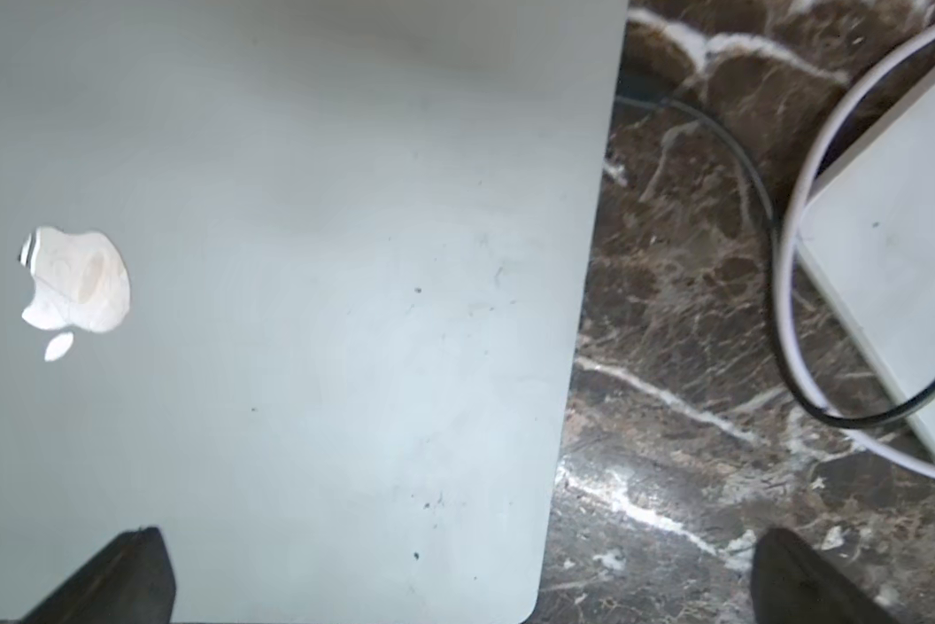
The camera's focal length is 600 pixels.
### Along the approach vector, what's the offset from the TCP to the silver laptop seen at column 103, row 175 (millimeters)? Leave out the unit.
92

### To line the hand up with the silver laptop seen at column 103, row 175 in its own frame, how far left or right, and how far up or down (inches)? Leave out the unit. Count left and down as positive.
3.8, -1.0

